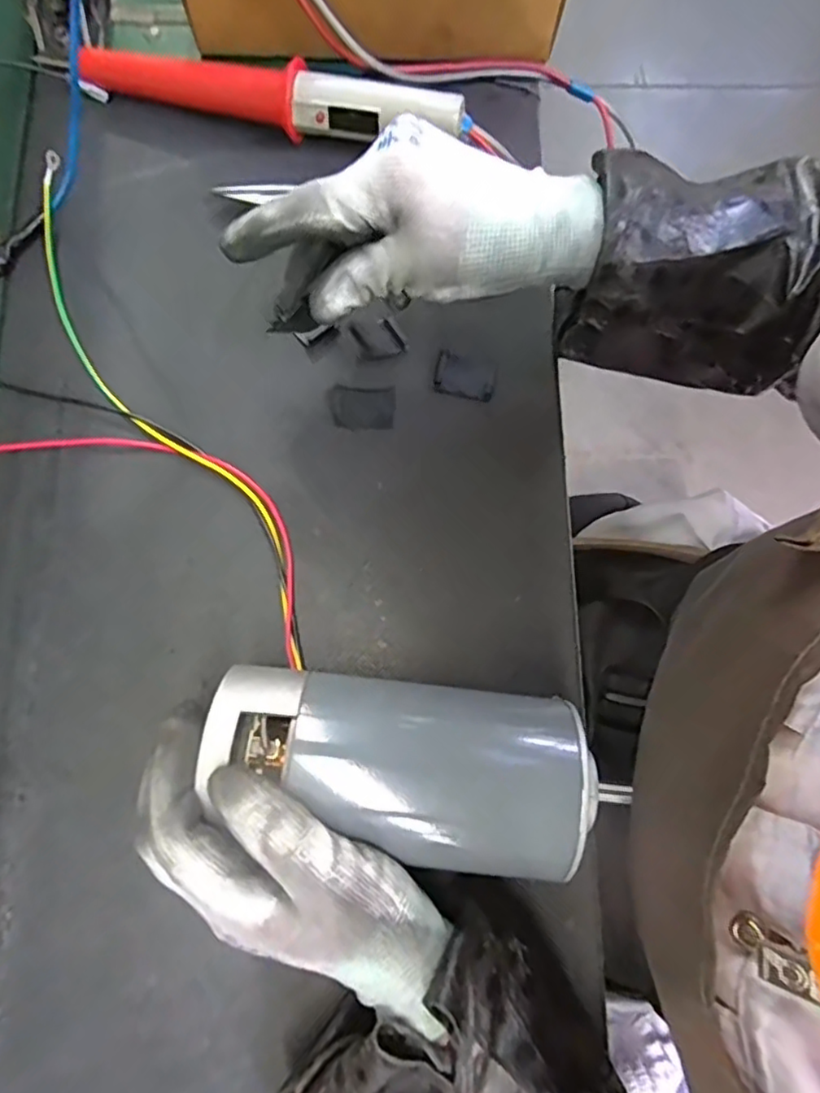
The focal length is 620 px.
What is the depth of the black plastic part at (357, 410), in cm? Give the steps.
Edge pixels: (327, 405), (395, 409)
Physical size: about 4.1 cm
Size in the image = sqrt((395 - 327)^2 + (409 - 405)^2) = 68 px
Distance from the camera = focal length * physical size / size in the image = 620 * 4.1 / 68 = 37.4 cm
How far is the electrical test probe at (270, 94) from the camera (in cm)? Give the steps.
Edge pixels: (79, 52), (459, 135)
Physical size: about 24.8 cm
Size in the image = sqrt((459 - 79)^2 + (135 - 52)^2) = 389 px
Distance from the camera = focal length * physical size / size in the image = 620 * 24.8 / 389 = 39.5 cm
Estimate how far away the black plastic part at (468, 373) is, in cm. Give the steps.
Edge pixels: (433, 369), (495, 385)
Physical size: about 3.9 cm
Size in the image = sqrt((495 - 433)^2 + (385 - 369)^2) = 64 px
Distance from the camera = focal length * physical size / size in the image = 620 * 3.9 / 64 = 37.8 cm
